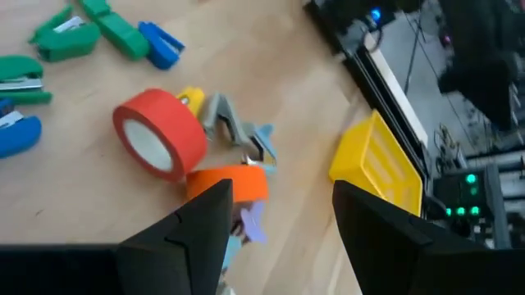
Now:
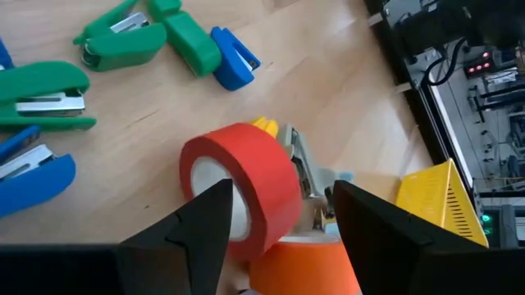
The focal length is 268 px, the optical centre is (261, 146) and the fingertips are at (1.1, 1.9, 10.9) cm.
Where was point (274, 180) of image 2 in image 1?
[184, 130]
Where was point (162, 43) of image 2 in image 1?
[96, 37]
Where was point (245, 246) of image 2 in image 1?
[173, 175]
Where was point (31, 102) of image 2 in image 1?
[3, 83]
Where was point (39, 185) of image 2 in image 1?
[16, 135]
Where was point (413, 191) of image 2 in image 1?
[347, 143]
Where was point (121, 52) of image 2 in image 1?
[65, 46]
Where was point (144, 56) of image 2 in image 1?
[84, 48]
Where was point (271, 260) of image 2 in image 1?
[194, 181]
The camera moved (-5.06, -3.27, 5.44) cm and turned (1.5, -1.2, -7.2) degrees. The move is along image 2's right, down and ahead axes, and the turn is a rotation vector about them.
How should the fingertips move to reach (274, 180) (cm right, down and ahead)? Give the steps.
Match in image 1: (184, 130)
Lens distortion: small
Without the rotation = (184, 130) rotated by (-1.5, 1.2, 7.2) degrees = (192, 128)
Shift in x = 192 - 274 = -82 px
Pixels from centre = 192 - 261 = -69 px
Depth = (focal length · move right - pixels from centre · move ahead) / shift = (268 · (-5.06) - (-69) · 5.44) / (-82) = (-1356.08 - (-375.36)) / (-82) = -980.72 / (-82) = 12.0 cm
Right of the camera = (x - centre x) · depth / focal length = (274 - 261) · 12.0 / 268 = 0.6 cm
Down from the camera = (y - centre y) · depth / focal length = (180 - 146) · 12.0 / 268 = 1.5 cm
From the fingertips = (right, down, depth) - fingertips = (0.6, 1.5, 12.0) - (1.1, 1.9, 10.9) = (-0.5, -0.4, 1.1) cm
Between the fingers? maybe
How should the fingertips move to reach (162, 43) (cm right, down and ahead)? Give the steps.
Match in image 1: (96, 37)
Lens distortion: small
Without the rotation = (96, 37) rotated by (-1.5, 1.2, 7.2) degrees = (119, 27)
Shift in x = 119 - 162 = -43 px
Pixels from centre = 119 - 261 = -142 px
Depth = (focal length · move right - pixels from centre · move ahead) / shift = (268 · (-5.06) - (-142) · 5.44) / (-43) = (-1356.08 - (-772.48)) / (-43) = -583.6 / (-43) = 13.6 cm
Right of the camera = (x - centre x) · depth / focal length = (162 - 261) · 13.6 / 268 = -5.0 cm
Down from the camera = (y - centre y) · depth / focal length = (43 - 146) · 13.6 / 268 = -5.2 cm
From the fingertips = (right, down, depth) - fingertips = (-5.0, -5.2, 13.6) - (1.1, 1.9, 10.9) = (-6.1, -7.1, 2.7) cm
Between the fingers? no
